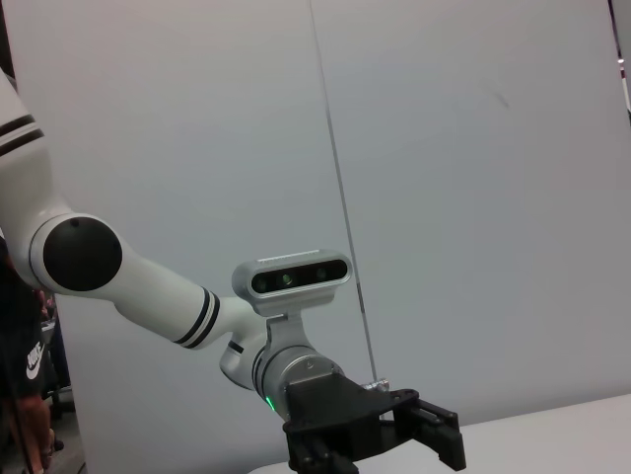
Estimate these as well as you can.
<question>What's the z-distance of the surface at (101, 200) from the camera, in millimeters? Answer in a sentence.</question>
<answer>In camera coordinates, the surface at (101, 200) has a depth of 826 millimeters.</answer>
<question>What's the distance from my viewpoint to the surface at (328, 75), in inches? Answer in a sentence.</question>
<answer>The z-distance from the camera to the surface at (328, 75) is 32.6 inches.</answer>
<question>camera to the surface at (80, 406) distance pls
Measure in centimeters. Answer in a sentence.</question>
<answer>From the lens, the surface at (80, 406) is about 82.1 centimeters away.</answer>
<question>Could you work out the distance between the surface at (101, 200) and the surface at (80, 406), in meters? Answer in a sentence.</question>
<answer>The actual distance between the surface at (101, 200) and the surface at (80, 406) is close to 0.281 meters.</answer>
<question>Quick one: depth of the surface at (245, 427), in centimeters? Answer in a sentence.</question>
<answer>The range from the camera to the surface at (245, 427) is 82.0 centimeters.</answer>
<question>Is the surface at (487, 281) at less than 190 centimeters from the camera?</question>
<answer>Yes</answer>
